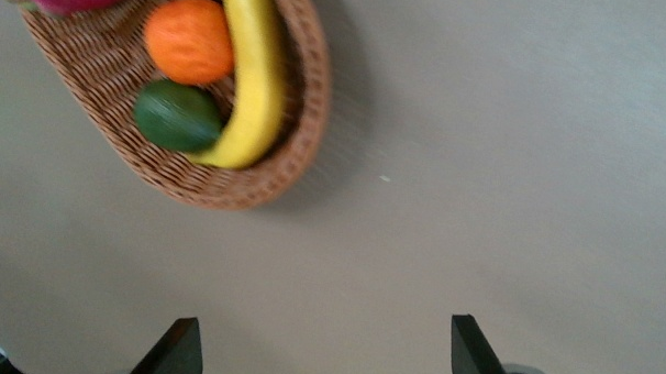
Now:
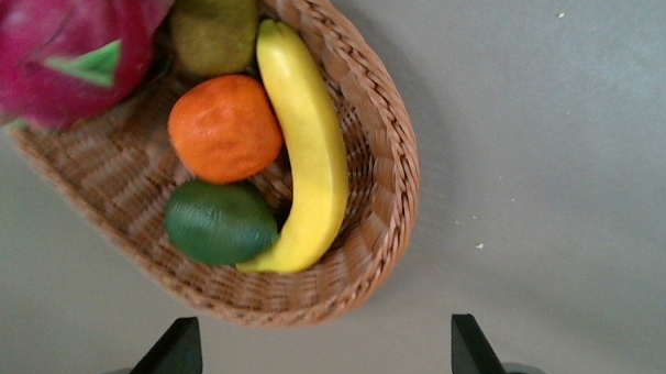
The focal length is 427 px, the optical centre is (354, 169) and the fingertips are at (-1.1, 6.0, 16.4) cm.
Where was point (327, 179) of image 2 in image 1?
[263, 94]
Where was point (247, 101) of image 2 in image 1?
[208, 19]
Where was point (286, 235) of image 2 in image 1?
[225, 135]
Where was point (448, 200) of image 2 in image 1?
[365, 135]
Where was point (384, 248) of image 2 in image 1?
[297, 156]
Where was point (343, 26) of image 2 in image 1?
out of view
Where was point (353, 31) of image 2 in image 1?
out of view
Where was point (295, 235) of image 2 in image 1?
[232, 137]
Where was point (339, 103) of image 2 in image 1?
[285, 38]
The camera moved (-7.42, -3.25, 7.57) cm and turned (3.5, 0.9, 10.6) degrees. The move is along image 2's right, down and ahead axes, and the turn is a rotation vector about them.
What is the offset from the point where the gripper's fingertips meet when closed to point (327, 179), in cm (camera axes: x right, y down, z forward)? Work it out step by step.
Same point in image 1: (263, 94)
Lens distortion: small
With the camera's turn undone = (263, 94) rotated by (-3.5, -0.9, -10.6) degrees = (247, 139)
Parallax in x = 247 - 327 = -80 px
Pixels from centre = 247 - 354 = -107 px
Depth = (focal length * move right - pixels from centre * move ahead) / parallax = (427 * (-7.42) - (-107) * 7.57) / (-80) = (-3168.34 - (-809.99)) / (-80) = -2358.35 / (-80) = 29.5 cm
Right of the camera = (x - centre x) * depth / focal length = (327 - 354) * 29.5 / 427 = -1.9 cm
Down from the camera = (y - centre y) * depth / focal length = (179 - 169) * 29.5 / 427 = 0.7 cm
From the fingertips = (right, down, depth) - fingertips = (-1.9, 0.7, 29.5) - (-1.1, 6.0, 16.4) = (-0.8, -5.3, 13.1) cm
Between the fingers? no
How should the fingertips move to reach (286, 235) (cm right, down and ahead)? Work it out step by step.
Same point in image 1: (225, 135)
Lens distortion: small
With the camera's turn undone = (225, 135) rotated by (-3.5, -0.9, -10.6) degrees = (216, 186)
Parallax in x = 216 - 286 = -70 px
Pixels from centre = 216 - 354 = -138 px
Depth = (focal length * move right - pixels from centre * move ahead) / parallax = (427 * (-7.42) - (-138) * 7.57) / (-70) = (-3168.34 - (-1044.66)) / (-70) = -2123.68 / (-70) = 30.3 cm
Right of the camera = (x - centre x) * depth / focal length = (286 - 354) * 30.3 / 427 = -4.8 cm
Down from the camera = (y - centre y) * depth / focal length = (235 - 169) * 30.3 / 427 = 4.7 cm
From the fingertips = (right, down, depth) - fingertips = (-4.8, 4.7, 30.3) - (-1.1, 6.0, 16.4) = (-3.7, -1.3, 13.9) cm
Between the fingers? no
